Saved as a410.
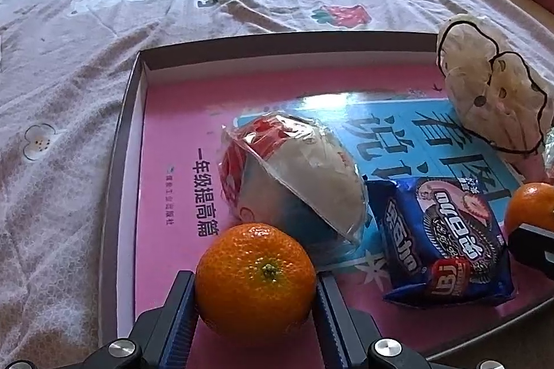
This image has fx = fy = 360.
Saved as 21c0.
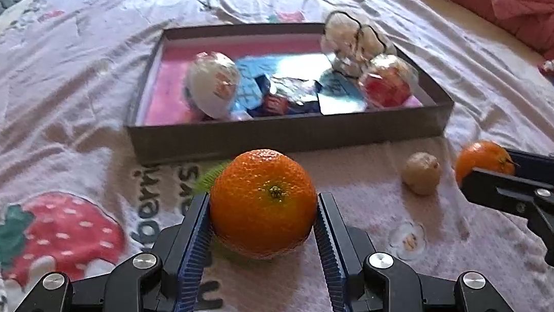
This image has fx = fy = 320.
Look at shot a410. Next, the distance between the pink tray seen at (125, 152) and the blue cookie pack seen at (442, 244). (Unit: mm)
152 millimetres
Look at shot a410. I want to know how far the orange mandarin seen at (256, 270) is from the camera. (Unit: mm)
103 millimetres
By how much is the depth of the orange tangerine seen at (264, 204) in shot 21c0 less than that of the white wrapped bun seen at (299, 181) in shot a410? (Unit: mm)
21 millimetres
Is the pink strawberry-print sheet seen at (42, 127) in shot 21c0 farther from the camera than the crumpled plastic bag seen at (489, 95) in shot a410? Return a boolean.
True
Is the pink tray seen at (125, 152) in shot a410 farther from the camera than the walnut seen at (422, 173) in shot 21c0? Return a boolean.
False
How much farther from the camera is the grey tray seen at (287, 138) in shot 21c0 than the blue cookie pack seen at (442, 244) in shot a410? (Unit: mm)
134 millimetres
